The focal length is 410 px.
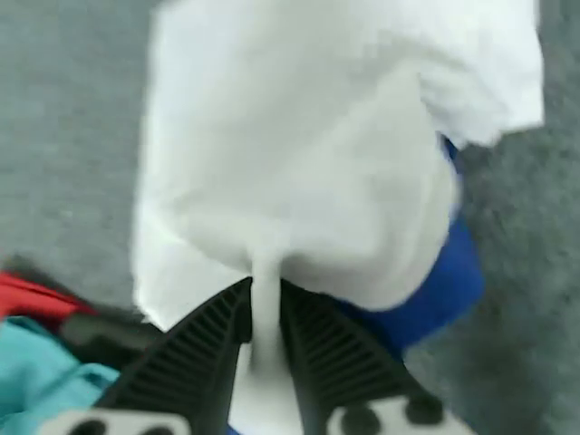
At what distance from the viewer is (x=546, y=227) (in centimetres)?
22.5

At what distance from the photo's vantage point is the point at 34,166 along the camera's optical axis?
27.7 cm

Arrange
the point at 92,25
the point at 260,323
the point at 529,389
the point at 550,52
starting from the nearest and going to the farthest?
the point at 260,323
the point at 550,52
the point at 529,389
the point at 92,25

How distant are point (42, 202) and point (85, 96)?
78 mm

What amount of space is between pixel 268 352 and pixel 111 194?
19.2cm

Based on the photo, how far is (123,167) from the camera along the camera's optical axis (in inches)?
10.44

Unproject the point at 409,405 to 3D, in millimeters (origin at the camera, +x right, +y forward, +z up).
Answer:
(22, 76, -35)

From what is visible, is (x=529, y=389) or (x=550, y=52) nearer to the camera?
(x=550, y=52)

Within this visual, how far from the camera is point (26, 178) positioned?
0.914ft

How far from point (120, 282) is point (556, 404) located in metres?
0.277

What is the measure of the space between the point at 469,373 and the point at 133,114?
0.259m

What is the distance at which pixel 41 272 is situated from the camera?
11.17 inches

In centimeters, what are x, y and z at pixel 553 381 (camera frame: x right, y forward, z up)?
(15.2, 23.4, -9.3)

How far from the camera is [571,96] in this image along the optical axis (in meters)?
0.216

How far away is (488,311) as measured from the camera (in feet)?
0.773

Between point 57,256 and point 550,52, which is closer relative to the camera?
point 550,52

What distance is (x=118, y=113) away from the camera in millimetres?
262
